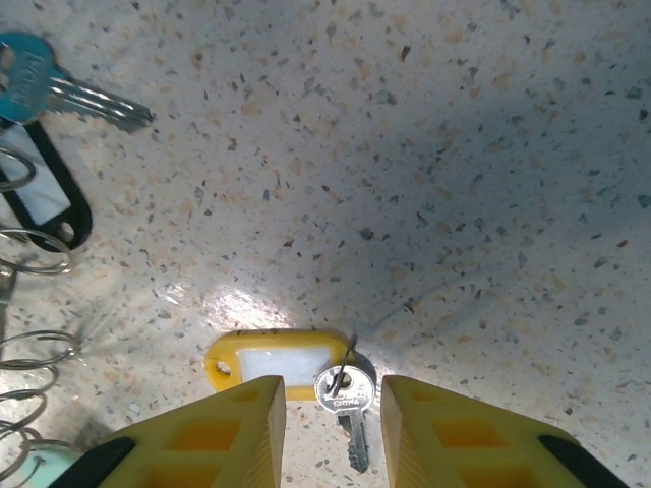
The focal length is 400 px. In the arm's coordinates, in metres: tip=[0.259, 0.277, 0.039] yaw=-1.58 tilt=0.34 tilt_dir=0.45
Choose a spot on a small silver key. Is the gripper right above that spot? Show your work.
Small silver key: pixel (346, 392)
Spot straight below the gripper: (346, 349)
Gap right in the image ≈ 0.000 m
Gap up in the image ≈ -0.014 m
Image right, in the arm's axes = (cos(yaw), sin(yaw)) = (cos(-1.58), sin(-1.58)) = (-0.009, -1.000)
Image up, in the arm's axes = (-sin(yaw), cos(yaw)) = (1.000, -0.009)
Move = gap right · image right + gap up · image up = 0.000 · (-0.009, -1.000) + (-0.014) · (1.000, -0.009) = (-0.014, 0.000) m
Goal = tip + move = (0.259, 0.277) + (-0.014, 0.000) = (0.245, 0.277) m
Distance to move = √((-0.014)² + 0.000²) = 0.014 m
Lined up (within 0.02 m)? 0.014 < 0.02, so yes
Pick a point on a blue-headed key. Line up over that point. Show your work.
Blue-headed key: pixel (37, 80)
Spot straight below the gripper: (346, 349)
Gap right in the image ≈ -0.093 m
Gap up in the image ≈ 0.081 m
Image right, in the arm's axes = (cos(yaw), sin(yaw)) = (cos(-1.58), sin(-1.58)) = (-0.009, -1.000)
Image up, in the arm's axes = (-sin(yaw), cos(yaw)) = (1.000, -0.009)
Move = gap right · image right + gap up · image up = -0.093 · (-0.009, -1.000) + 0.081 · (1.000, -0.009) = (0.082, 0.092) m
Goal = tip + move = (0.259, 0.277) + (0.082, 0.092) = (0.341, 0.369) m
Distance to move = √(0.082² + 0.092²) = 0.123 m
Already lined up (within 0.02 m)? 0.123 ≥ 0.02, so no
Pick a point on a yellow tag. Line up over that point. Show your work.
Yellow tag: pixel (272, 360)
Spot straight below the gripper: (346, 349)
Gap right in the image ≈ -0.023 m
Gap up in the image ≈ -0.004 m
Image right, in the arm's axes = (cos(yaw), sin(yaw)) = (cos(-1.58), sin(-1.58)) = (-0.009, -1.000)
Image up, in the arm's axes = (-sin(yaw), cos(yaw)) = (1.000, -0.009)
Move = gap right · image right + gap up · image up = -0.023 · (-0.009, -1.000) + (-0.004) · (1.000, -0.009) = (-0.004, 0.023) m
Goal = tip + move = (0.259, 0.277) + (-0.004, 0.023) = (0.255, 0.300) m
Distance to move = √((-0.004)² + 0.023²) = 0.023 m
Already lined up (within 0.02 m)? 0.023 ≥ 0.02, so no
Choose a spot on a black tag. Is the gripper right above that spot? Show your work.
Black tag: pixel (43, 200)
Spot straight below the gripper: (346, 349)
Gap right in the image ≈ -0.098 m
Gap up in the image ≈ 0.045 m
Image right, in the arm's axes = (cos(yaw), sin(yaw)) = (cos(-1.58), sin(-1.58)) = (-0.009, -1.000)
Image up, in the arm's axes = (-sin(yaw), cos(yaw)) = (1.000, -0.009)
Move = gap right · image right + gap up · image up = -0.098 · (-0.009, -1.000) + 0.045 · (1.000, -0.009) = (0.046, 0.098) m
Goal = tip + move = (0.259, 0.277) + (0.046, 0.098) = (0.305, 0.375) m
Distance to move = √(0.046² + 0.098²) = 0.108 m
Lined up (within 0.02 m)? 0.108 ≥ 0.02, so no
